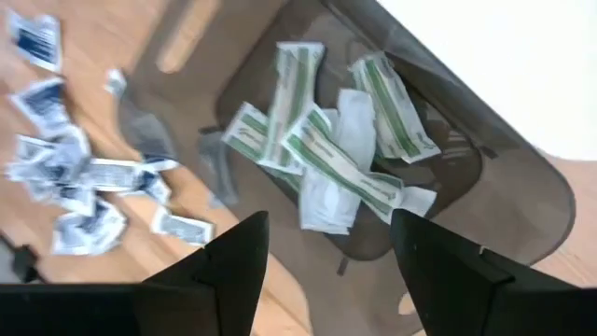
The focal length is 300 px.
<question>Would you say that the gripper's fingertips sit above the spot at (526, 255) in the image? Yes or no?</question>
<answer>yes</answer>
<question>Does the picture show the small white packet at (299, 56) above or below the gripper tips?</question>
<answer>above</answer>
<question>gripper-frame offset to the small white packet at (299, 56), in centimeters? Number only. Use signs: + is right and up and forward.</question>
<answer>-1.0, 5.6, 11.7</answer>
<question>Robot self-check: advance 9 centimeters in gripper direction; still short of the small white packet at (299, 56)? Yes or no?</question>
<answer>yes</answer>
